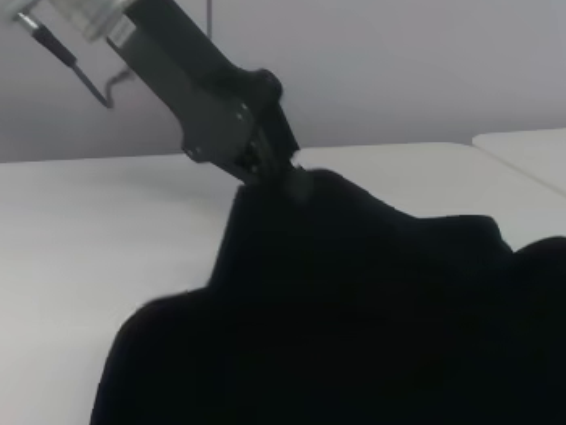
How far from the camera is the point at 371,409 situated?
1.372 feet

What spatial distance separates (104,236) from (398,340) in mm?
233

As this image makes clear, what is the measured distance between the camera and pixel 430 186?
0.737 meters

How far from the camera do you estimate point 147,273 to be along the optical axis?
576 millimetres

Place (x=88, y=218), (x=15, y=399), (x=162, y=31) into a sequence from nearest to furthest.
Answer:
(x=15, y=399)
(x=162, y=31)
(x=88, y=218)

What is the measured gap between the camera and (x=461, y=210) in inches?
26.85

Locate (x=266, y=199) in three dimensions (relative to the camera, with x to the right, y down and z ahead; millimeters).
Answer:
(-10, -8, 583)

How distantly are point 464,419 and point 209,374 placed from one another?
0.116m

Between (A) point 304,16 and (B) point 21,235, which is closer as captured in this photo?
(B) point 21,235

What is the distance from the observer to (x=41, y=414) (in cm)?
43.4

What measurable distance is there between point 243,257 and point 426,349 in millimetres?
129

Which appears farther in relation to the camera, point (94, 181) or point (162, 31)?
point (94, 181)

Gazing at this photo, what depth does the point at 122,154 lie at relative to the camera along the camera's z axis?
2.775 feet

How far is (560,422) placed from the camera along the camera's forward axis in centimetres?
41.1

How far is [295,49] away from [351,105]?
0.074 metres

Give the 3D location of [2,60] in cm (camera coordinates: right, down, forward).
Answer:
(-22.0, -12.0, 79.9)

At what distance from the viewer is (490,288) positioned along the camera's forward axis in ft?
1.743

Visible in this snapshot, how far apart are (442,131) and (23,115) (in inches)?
14.59

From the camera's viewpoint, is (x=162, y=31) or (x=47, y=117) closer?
(x=162, y=31)

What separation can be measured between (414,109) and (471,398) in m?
0.502

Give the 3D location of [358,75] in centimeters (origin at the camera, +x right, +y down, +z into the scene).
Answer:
(6.7, -12.2, 87.1)

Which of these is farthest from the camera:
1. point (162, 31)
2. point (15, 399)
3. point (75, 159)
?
point (75, 159)

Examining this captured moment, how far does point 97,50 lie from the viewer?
815 millimetres
